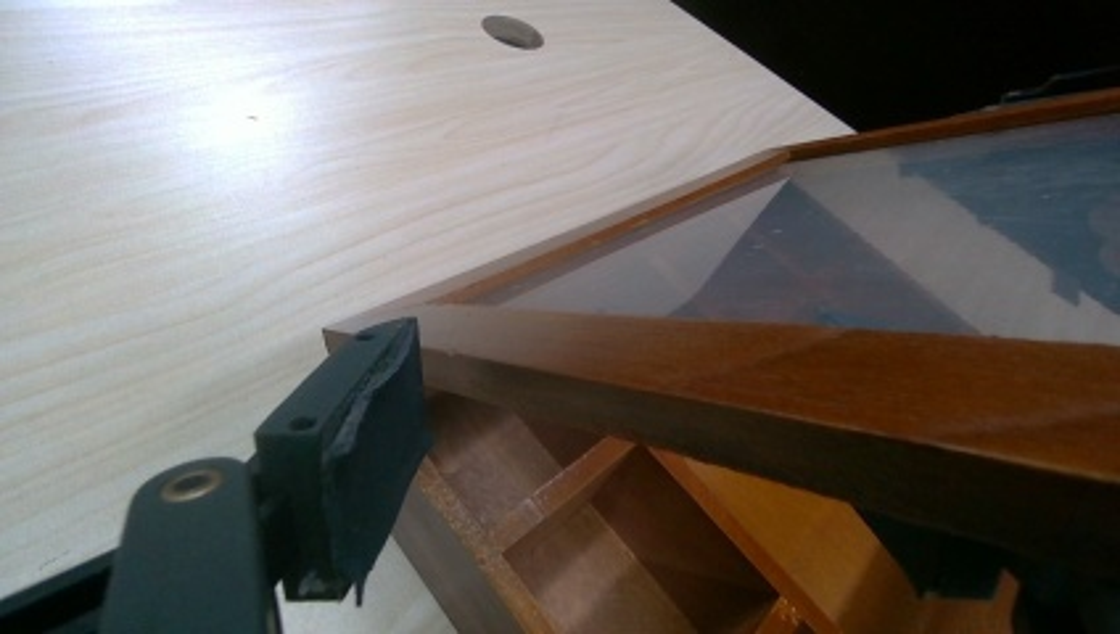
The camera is 0.198 meters above the work surface.
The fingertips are 0.114 meters off the work surface.
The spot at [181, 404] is 0.000 meters above the work surface.
